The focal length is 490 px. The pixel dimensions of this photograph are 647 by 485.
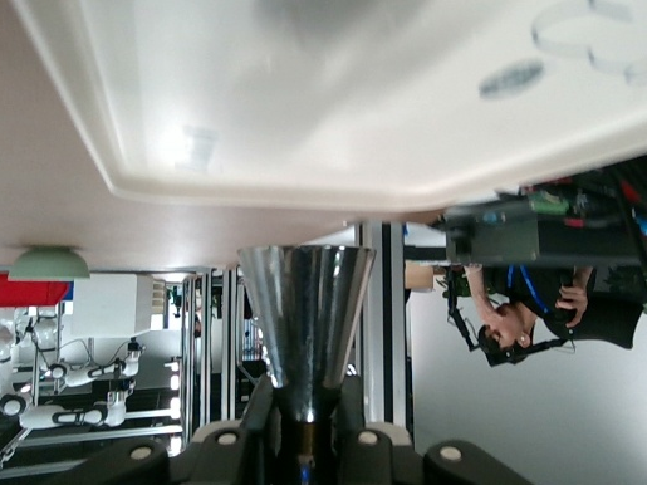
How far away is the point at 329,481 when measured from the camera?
0.131 meters

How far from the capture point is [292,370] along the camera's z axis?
13.3 cm

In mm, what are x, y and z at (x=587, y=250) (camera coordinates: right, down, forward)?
(245, 8, 442)

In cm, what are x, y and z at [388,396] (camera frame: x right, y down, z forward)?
(6.6, 15.5, 48.9)

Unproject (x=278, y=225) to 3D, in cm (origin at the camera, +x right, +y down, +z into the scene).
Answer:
(-5.1, -2.0, 56.3)

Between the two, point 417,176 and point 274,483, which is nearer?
point 274,483

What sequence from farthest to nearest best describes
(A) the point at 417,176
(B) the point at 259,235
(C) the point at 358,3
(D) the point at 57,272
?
(D) the point at 57,272
(B) the point at 259,235
(A) the point at 417,176
(C) the point at 358,3

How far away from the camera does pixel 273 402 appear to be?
14.1 centimetres

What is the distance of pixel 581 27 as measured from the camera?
0.128 meters

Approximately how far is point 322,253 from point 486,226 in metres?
0.389

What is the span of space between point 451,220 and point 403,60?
359mm

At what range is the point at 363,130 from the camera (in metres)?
0.218

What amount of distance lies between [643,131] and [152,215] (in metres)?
0.410

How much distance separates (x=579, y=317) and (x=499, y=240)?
5.385ft

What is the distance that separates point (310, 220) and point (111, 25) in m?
0.398

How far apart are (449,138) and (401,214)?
17.8cm

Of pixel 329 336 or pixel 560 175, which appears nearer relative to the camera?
pixel 329 336

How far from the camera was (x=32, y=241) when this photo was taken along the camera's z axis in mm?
739

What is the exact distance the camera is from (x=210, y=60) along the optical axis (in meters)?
0.149

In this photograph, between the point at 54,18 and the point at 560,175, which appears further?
the point at 560,175

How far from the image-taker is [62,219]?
1.669 feet

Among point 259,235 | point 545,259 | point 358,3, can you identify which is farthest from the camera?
point 259,235

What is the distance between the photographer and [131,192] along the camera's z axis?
0.984 feet
